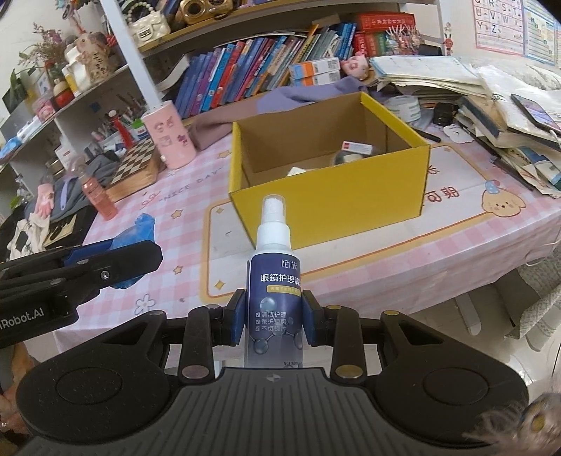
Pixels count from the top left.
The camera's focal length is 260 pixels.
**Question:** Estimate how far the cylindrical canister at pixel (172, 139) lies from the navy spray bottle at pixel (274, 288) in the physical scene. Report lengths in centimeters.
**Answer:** ~56.7 cm

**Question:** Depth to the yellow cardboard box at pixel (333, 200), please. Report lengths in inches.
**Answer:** ~11.9 in

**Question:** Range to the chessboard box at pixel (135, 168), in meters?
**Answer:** ~0.606 m

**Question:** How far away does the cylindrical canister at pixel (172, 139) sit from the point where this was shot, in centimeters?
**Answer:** ~57.6 cm

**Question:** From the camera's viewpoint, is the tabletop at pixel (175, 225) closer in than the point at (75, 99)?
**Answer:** yes

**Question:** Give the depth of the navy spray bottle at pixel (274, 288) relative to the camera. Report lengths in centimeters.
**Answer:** ~13.2 cm

